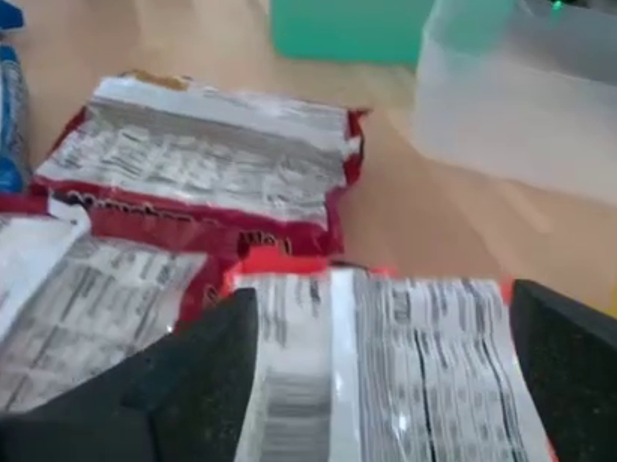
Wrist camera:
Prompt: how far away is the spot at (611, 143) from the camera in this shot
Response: about 25 centimeters

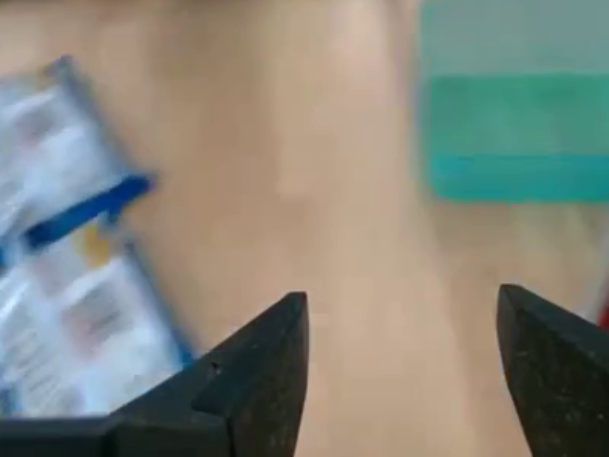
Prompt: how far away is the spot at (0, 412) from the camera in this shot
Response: about 28 centimeters

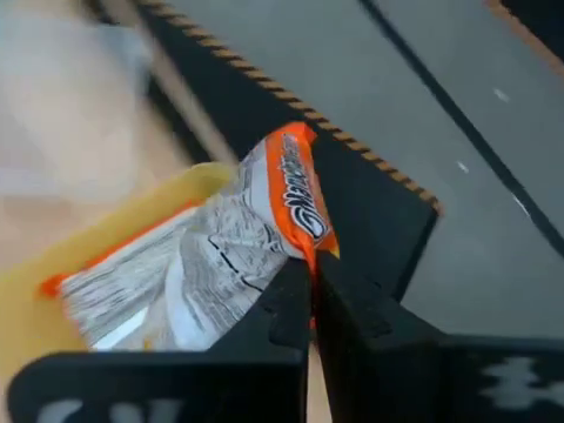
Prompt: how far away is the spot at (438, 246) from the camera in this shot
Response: about 137 centimeters

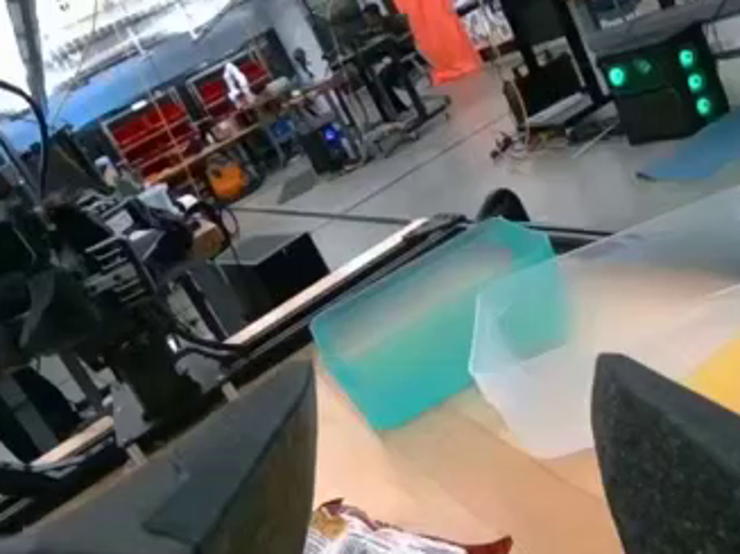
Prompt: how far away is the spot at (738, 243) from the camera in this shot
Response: about 46 centimeters

